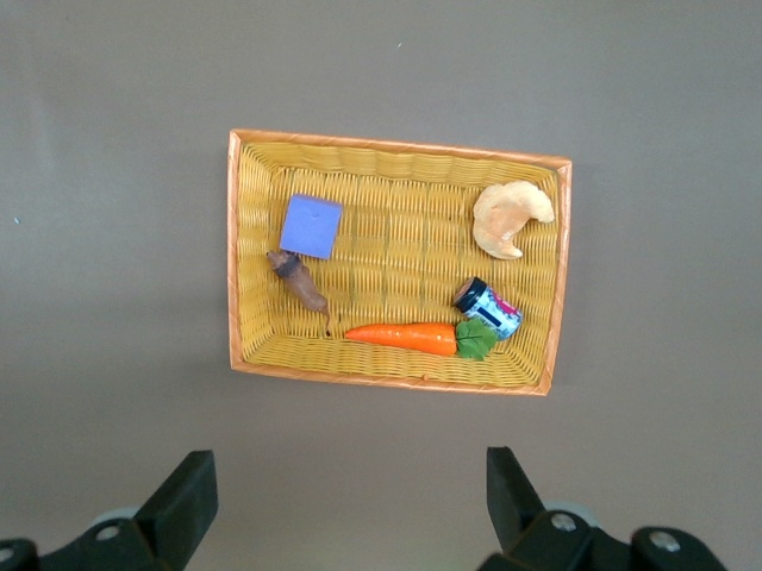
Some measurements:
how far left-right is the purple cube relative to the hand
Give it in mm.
69 millimeters to the left

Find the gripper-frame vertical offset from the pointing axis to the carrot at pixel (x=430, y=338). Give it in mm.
53 millimeters down

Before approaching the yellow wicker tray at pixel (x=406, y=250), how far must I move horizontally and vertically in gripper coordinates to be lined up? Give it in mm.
44 millimeters to the right / 57 millimeters up

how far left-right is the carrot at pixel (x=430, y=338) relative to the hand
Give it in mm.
74 millimeters to the right

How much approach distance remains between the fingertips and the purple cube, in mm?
379 millimeters

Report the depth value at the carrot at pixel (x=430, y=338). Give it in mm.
584 millimeters

